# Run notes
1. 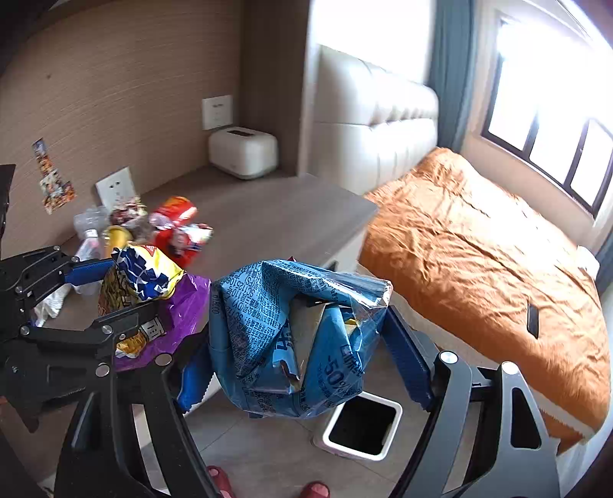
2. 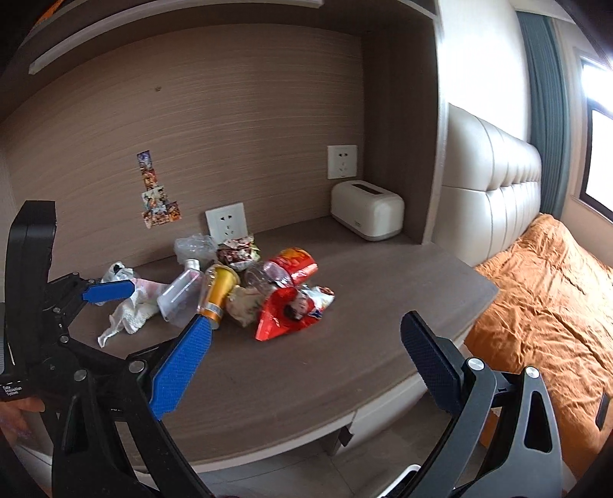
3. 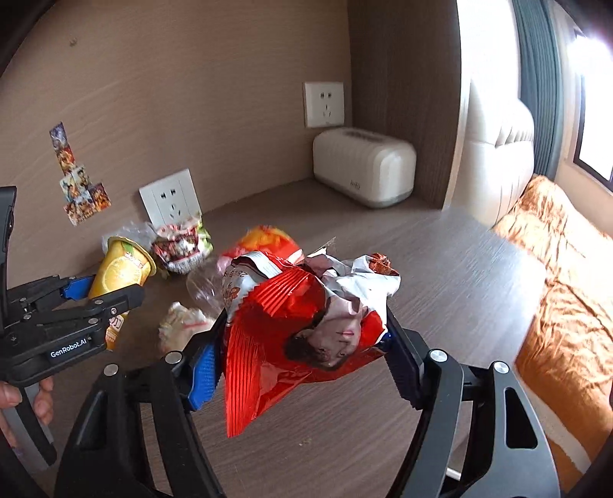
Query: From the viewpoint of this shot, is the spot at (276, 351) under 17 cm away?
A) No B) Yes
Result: B
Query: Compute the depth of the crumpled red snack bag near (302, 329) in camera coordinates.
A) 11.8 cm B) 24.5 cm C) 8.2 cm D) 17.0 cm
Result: C
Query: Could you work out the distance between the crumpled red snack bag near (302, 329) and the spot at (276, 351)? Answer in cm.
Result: 1.6 cm
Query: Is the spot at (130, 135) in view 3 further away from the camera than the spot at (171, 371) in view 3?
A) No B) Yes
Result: B
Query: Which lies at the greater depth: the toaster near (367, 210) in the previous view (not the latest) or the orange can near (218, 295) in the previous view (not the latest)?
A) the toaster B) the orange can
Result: A
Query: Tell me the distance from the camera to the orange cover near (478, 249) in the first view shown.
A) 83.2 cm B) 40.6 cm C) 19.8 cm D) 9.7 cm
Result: A
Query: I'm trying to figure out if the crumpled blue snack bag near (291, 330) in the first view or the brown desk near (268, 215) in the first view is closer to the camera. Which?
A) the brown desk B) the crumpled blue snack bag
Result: B
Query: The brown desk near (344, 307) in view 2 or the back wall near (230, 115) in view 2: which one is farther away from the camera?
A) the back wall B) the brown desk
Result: A
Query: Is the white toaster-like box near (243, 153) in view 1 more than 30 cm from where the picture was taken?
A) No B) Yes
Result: B
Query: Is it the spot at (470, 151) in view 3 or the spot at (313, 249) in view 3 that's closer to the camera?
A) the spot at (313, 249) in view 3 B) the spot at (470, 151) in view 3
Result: A
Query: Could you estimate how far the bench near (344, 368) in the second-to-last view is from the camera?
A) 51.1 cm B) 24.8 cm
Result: B
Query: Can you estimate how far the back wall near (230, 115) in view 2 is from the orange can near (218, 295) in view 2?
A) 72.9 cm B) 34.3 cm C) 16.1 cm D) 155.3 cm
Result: B
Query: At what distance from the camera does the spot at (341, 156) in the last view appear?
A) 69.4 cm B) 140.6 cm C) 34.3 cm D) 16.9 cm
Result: C
